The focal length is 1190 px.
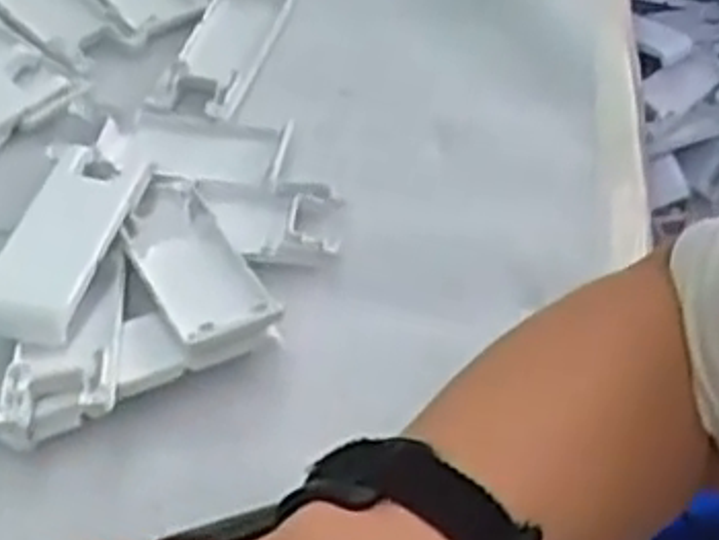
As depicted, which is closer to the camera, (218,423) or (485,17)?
(218,423)

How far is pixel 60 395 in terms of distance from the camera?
442mm

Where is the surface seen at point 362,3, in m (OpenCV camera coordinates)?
(0.002, -0.134, 0.597)

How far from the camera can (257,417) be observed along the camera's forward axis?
46.0 centimetres

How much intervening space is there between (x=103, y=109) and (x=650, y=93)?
1.384 feet

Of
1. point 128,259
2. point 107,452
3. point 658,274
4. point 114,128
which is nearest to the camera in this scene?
point 658,274

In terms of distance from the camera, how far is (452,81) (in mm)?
572

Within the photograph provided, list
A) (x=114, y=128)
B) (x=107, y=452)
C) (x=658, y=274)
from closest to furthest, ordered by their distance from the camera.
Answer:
1. (x=658, y=274)
2. (x=107, y=452)
3. (x=114, y=128)

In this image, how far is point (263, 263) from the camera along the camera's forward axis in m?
0.497

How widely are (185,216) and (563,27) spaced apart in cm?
21.9

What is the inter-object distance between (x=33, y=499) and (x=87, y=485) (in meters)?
0.019

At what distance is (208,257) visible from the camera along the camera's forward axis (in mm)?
486

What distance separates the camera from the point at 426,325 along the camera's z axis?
48.9 cm

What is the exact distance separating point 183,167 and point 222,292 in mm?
93

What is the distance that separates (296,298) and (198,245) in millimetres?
47

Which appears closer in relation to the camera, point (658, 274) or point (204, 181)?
point (658, 274)

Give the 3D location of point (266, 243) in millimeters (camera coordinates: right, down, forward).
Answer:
(-39, -11, 503)

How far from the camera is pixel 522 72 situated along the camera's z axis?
0.579 m

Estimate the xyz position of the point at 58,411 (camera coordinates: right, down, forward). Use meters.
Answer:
(-0.109, 0.051, 0.442)

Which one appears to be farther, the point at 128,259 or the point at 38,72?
the point at 38,72

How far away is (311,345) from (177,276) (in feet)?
0.196

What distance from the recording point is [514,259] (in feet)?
1.675

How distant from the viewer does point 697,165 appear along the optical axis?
2.651ft
